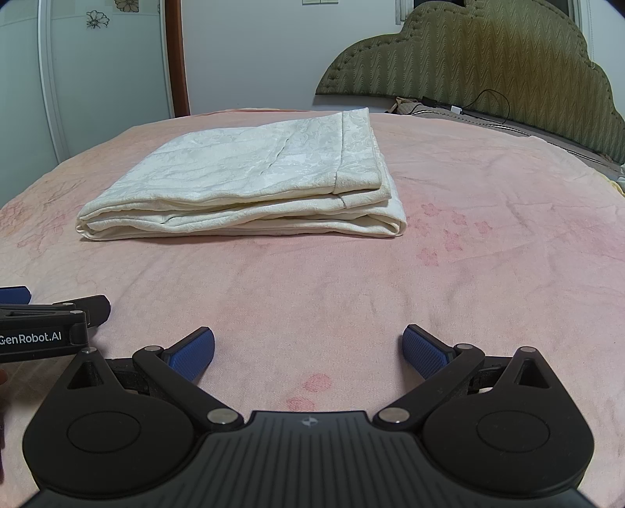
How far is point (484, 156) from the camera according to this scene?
1.273 ft

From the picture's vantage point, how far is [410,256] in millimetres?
193

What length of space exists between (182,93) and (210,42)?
12.59 inches

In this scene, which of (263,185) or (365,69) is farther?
(365,69)

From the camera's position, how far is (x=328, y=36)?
3.429 ft

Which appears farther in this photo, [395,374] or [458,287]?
[458,287]

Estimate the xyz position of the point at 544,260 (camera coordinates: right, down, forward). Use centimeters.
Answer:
(19.3, -0.1, 18.6)

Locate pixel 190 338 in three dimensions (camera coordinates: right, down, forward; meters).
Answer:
(-0.049, 0.031, 0.107)

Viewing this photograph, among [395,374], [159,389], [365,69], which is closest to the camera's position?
[159,389]

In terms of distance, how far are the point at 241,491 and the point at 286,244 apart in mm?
176

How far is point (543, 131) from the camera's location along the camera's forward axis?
1.05m

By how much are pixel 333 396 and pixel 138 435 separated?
9.0 cm

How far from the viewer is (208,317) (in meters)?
0.15

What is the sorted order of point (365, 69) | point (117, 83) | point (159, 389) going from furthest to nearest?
point (365, 69)
point (117, 83)
point (159, 389)

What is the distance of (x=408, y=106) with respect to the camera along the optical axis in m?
1.04

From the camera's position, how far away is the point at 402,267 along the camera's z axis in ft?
0.60

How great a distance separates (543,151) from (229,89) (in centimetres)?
140.2

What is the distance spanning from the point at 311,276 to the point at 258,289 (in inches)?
1.31

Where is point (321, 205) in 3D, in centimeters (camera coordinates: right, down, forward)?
(0.6, -3.9, 19.9)

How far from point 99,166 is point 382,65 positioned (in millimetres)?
1214

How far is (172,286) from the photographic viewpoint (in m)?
0.17

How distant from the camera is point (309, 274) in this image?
17.9 centimetres

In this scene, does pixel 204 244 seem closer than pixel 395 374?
No
